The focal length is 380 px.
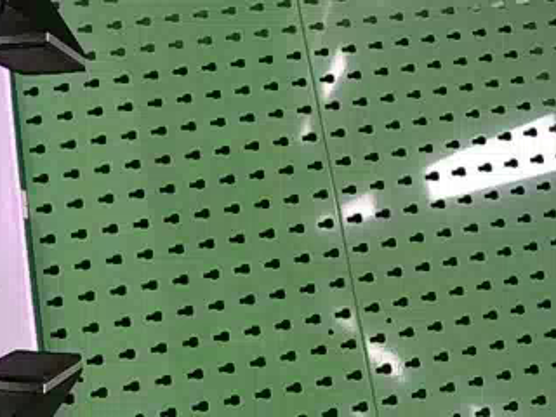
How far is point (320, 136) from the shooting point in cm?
66.5

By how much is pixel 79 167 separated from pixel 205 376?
0.41 metres

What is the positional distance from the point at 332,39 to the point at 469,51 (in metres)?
0.26

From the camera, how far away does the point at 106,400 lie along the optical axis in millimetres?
588

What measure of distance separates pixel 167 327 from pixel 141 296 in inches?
2.65

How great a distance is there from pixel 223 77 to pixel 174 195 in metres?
0.23

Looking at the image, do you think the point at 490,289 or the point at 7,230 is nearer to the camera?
the point at 7,230

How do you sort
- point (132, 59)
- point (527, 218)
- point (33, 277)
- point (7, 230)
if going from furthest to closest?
1. point (527, 218)
2. point (132, 59)
3. point (33, 277)
4. point (7, 230)

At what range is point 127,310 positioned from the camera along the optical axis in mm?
606

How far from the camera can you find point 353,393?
2.055 feet

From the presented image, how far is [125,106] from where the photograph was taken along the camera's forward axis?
2.126ft

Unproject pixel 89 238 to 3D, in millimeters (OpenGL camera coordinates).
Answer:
(-314, -51, -611)

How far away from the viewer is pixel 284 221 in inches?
25.39

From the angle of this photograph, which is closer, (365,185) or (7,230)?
(7,230)

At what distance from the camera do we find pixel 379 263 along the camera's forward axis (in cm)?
65.3

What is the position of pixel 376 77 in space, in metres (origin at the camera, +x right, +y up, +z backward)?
(0.177, 0.238, -0.686)

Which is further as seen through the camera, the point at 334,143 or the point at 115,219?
the point at 334,143

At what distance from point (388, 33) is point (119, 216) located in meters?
0.58

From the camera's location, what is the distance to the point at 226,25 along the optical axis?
66.7 cm

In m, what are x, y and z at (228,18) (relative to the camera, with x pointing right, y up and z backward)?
(-0.089, 0.341, -0.668)

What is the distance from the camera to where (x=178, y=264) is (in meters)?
0.62

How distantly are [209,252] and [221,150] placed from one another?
0.18 m

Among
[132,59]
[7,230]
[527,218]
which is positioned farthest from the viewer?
[527,218]
